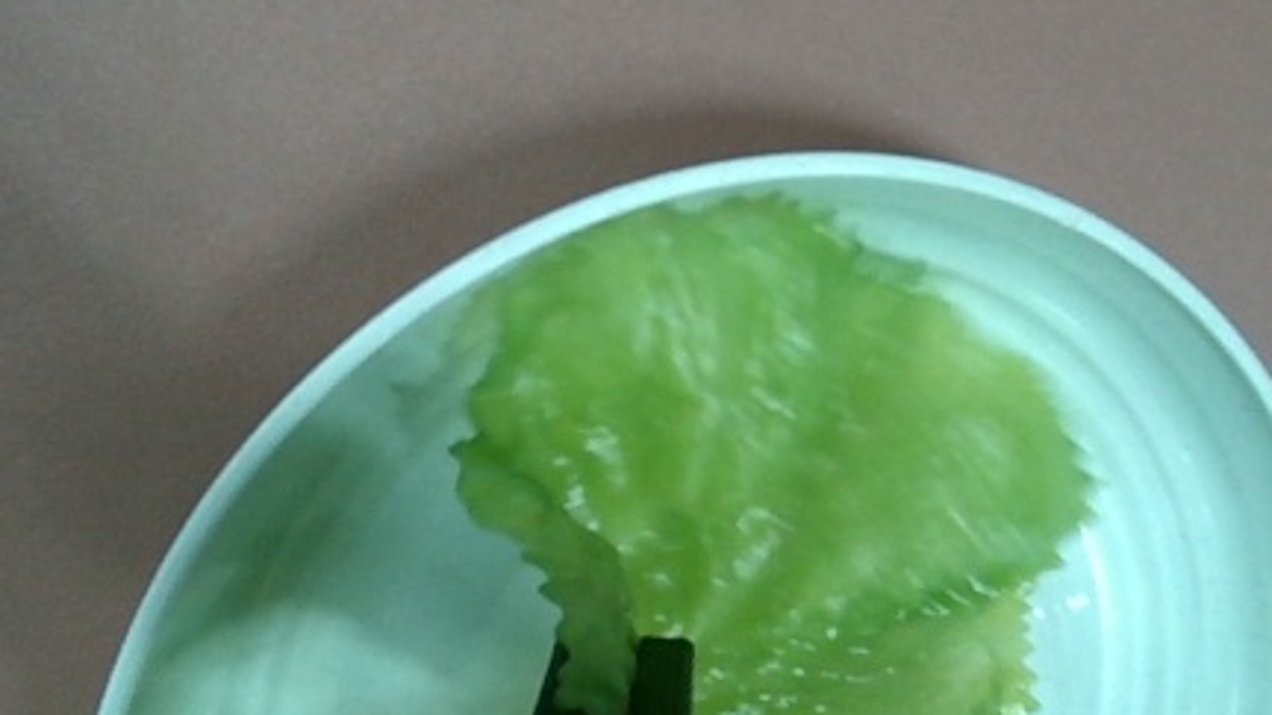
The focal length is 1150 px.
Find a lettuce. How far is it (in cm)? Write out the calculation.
Pixel: (772, 481)
Opposite edges: (468, 430), (1061, 558)
Apparent size = √((1061 - 468)² + (558 - 430)²) = 607 px
Actual size ≈ 9.0 cm
Depth = focal length · actual size / apparent size = 1150 · 9.0 / 607 = 17.1 cm
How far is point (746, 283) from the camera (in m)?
0.160
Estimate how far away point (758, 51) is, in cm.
17.4
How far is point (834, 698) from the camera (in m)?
0.160
